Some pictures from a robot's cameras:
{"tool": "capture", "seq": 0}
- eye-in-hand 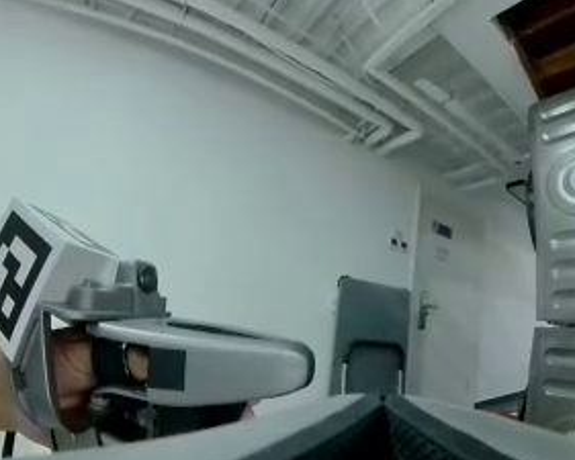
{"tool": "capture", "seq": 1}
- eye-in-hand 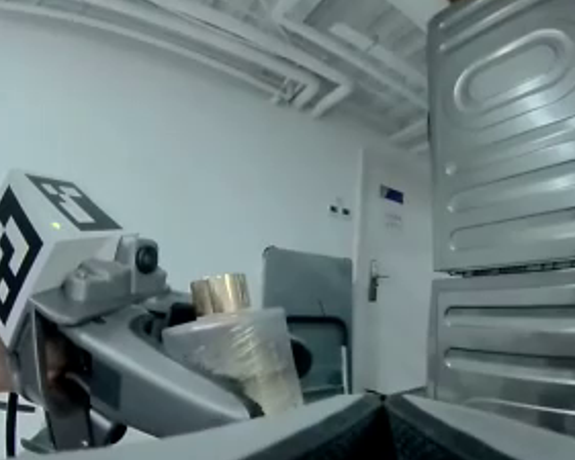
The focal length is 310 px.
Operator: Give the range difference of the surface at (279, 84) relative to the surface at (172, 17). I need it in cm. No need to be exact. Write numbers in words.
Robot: Forty-eight centimetres
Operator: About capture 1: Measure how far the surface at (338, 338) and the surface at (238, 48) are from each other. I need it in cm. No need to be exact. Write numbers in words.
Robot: Two hundred centimetres
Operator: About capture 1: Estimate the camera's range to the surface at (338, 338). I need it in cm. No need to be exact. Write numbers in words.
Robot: One hundred ninety-six centimetres
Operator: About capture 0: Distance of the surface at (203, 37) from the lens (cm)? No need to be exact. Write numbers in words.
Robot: Two hundred two centimetres
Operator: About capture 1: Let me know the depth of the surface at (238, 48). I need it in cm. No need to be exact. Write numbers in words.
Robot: One hundred ninety-two centimetres
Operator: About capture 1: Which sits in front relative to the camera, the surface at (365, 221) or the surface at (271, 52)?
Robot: The surface at (271, 52)
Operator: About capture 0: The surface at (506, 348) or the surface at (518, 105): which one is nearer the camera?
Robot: The surface at (518, 105)
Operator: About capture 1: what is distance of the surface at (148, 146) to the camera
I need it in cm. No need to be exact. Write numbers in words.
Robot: One hundred ninety-five centimetres
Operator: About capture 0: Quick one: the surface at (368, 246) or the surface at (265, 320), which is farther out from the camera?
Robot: The surface at (368, 246)
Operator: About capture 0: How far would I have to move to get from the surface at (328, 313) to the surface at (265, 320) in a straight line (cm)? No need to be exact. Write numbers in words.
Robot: Forty-six centimetres
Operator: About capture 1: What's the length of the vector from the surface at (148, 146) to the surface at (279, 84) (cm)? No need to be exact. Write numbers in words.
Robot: One hundred one centimetres
